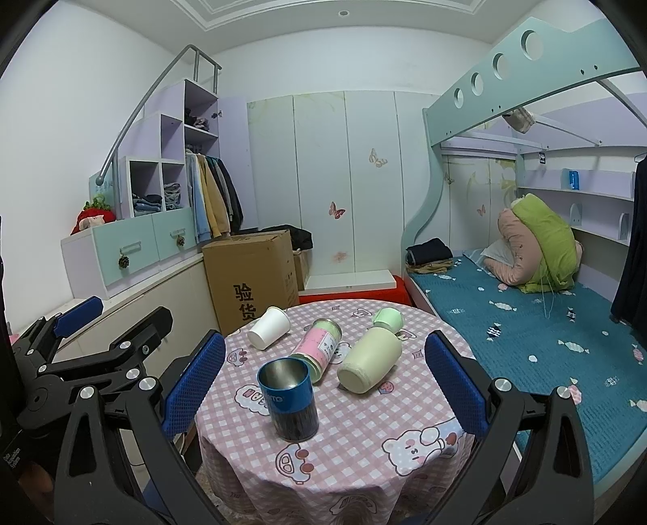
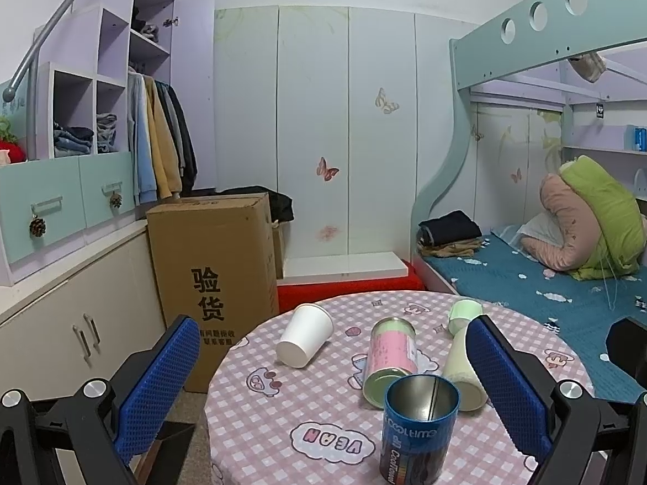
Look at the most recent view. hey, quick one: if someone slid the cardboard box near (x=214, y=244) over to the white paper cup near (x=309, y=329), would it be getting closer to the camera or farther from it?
closer
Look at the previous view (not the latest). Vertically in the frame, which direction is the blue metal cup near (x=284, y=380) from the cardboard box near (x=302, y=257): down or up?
down
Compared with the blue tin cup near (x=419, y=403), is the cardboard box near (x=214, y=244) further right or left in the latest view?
left
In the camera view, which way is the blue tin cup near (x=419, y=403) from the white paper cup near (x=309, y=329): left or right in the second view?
right
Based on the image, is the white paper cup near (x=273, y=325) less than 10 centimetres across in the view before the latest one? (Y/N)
Y
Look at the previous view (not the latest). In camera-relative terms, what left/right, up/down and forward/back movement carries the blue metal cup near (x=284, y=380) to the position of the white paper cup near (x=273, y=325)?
left by 6.2 centimetres, up by 0.6 centimetres, forward by 25.2 centimetres
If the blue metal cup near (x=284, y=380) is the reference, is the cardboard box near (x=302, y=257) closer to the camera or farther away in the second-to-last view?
farther
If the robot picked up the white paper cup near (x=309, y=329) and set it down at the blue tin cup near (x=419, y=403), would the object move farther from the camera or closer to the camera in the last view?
closer
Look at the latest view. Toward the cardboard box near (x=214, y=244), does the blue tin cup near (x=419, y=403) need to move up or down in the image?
up
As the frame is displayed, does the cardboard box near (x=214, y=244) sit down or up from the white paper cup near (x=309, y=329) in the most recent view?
up
